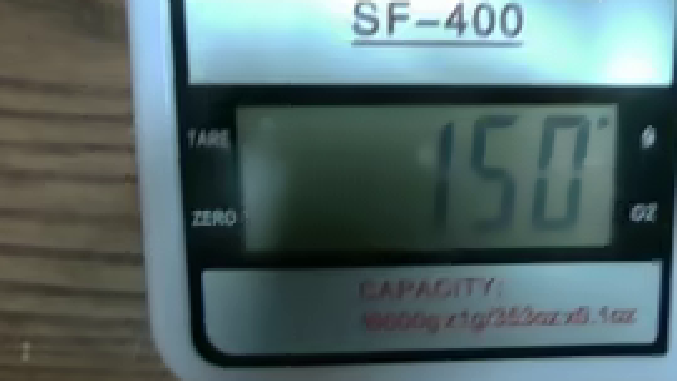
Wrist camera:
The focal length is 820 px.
How far do you reckon the spot at pixel <51, 78> is from the spot at pixel <181, 179> in inches?
=> Approx. 1.3 inches.
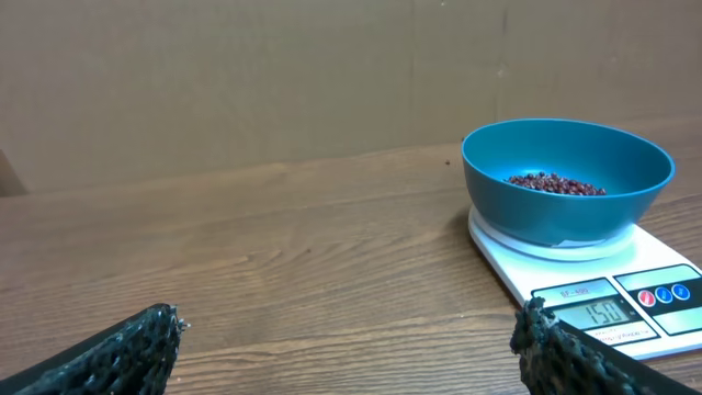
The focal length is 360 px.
How far do you reckon the scale at pixel <625, 302> is from the bowl at pixel <567, 180> in inches?
=> Approx. 5.6 inches.
